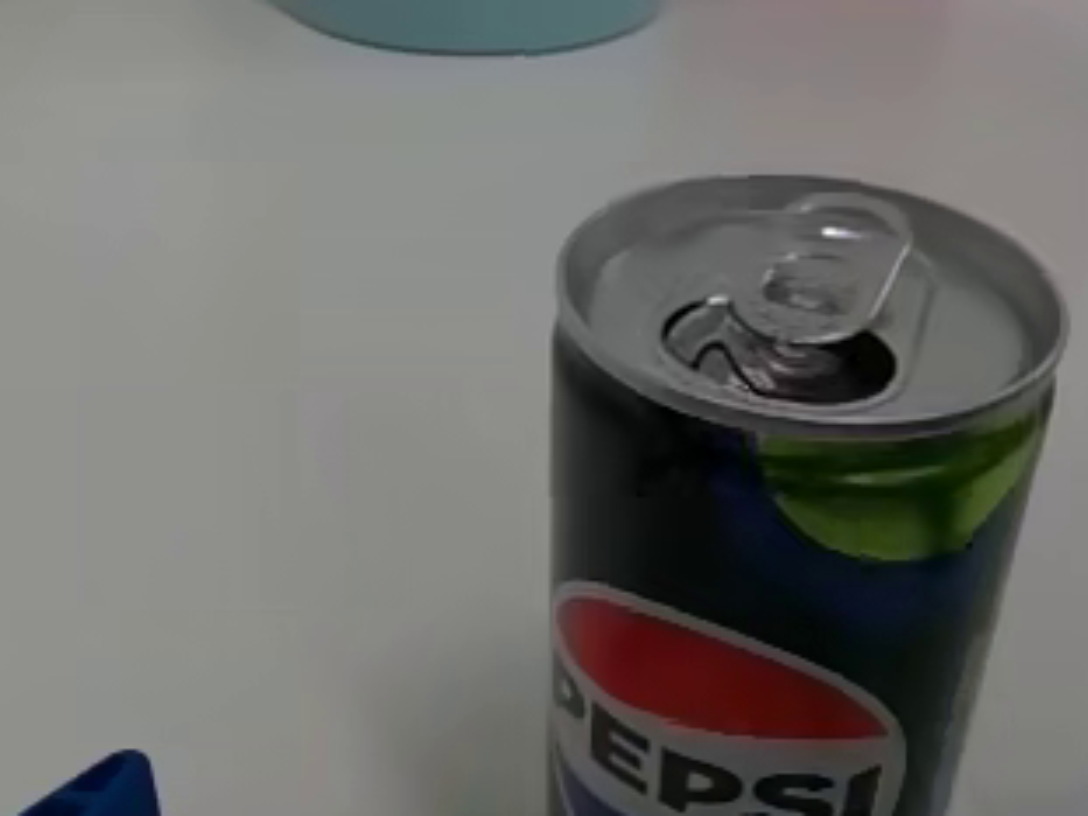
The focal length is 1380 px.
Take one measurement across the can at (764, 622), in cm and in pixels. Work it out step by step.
Actual size ~ 4.7 cm
Edge pixels: (555, 607), (988, 640)
Size in pixels = sqrt((988 - 555)**2 + (640 - 607)**2) = 434 px
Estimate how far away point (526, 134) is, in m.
0.432
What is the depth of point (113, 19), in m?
0.499
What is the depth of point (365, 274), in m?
0.350
